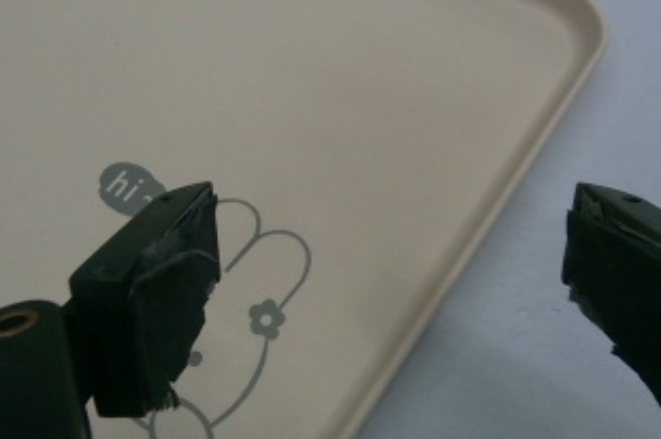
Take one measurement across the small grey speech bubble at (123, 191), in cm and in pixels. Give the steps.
Real span ≈ 1.8 cm
Edge pixels: (110, 205), (146, 169)
Span in the image = sqrt((146 - 110)^2 + (205 - 169)^2) = 51 px
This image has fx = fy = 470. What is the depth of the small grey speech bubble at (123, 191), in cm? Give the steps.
Distance from the camera = focal length * real span / span in the image = 470 * 1.8 / 51 = 16.6 cm
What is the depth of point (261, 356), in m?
0.14
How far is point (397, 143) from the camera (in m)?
0.18
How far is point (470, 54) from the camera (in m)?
0.20
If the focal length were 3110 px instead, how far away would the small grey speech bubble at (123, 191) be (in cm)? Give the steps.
Distance from the camera = focal length * real span / span in the image = 3110 * 1.8 / 51 = 109.8 cm
